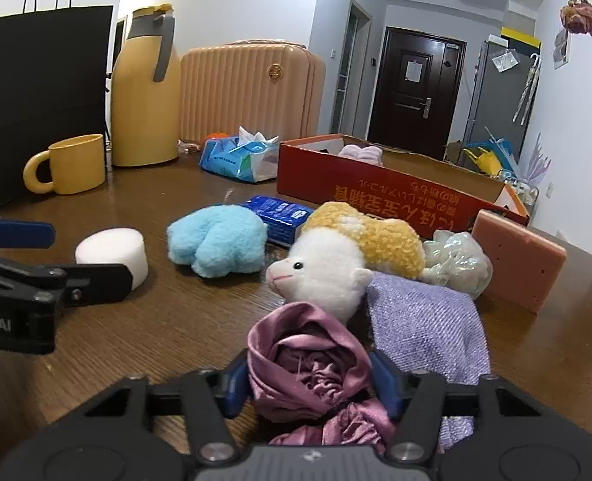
In this photo, of point x=375, y=361 and point x=580, y=357, the one closer to the camera is point x=375, y=361.
As the crow flies, point x=430, y=196 to point x=161, y=217 is 30.6 cm.
Point x=409, y=45 appears at a camera distance of 381.2 cm.
Of point x=498, y=338 and point x=409, y=197, the one with the larger depth is point x=409, y=197.
Point x=161, y=217 has a depth from the camera of 34.9 cm.
